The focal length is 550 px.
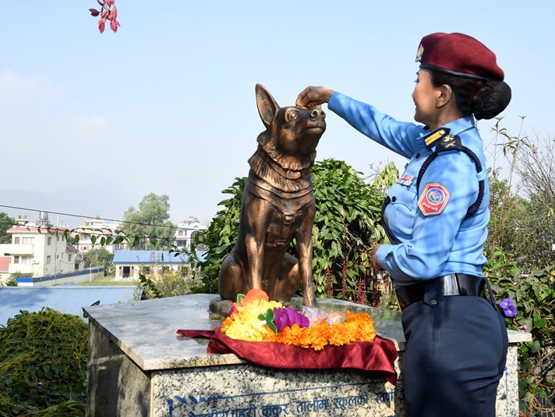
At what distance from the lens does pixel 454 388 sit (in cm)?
212

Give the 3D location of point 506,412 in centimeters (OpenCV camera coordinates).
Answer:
(131, 117, 319)

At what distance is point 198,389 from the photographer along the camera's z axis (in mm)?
2508

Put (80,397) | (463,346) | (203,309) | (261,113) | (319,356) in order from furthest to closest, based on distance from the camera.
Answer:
(80,397), (203,309), (261,113), (319,356), (463,346)

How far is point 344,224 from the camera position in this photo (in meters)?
5.55

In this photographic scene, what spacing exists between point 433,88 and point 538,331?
2835 mm

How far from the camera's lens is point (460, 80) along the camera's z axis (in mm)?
2275

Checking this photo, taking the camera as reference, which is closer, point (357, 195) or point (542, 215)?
point (357, 195)

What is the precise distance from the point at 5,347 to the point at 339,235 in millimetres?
3277

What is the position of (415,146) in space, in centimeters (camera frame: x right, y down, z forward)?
(69, -31, 278)

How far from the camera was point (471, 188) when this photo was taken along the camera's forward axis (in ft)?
7.10

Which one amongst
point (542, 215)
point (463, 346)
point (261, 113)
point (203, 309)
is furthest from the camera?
point (542, 215)

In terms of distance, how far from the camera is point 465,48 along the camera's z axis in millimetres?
2226

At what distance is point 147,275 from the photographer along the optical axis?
9139 millimetres

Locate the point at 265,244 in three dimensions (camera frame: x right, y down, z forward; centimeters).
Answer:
(-8, 22, 350)

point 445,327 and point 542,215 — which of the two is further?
point 542,215

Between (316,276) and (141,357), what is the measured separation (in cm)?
322

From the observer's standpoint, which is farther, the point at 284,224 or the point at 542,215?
the point at 542,215

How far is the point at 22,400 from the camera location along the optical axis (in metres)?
4.56

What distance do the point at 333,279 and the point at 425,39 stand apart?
12.0 ft

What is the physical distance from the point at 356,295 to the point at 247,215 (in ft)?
8.50

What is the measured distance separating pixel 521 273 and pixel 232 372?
10.4ft

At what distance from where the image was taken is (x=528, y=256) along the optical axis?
13.5m
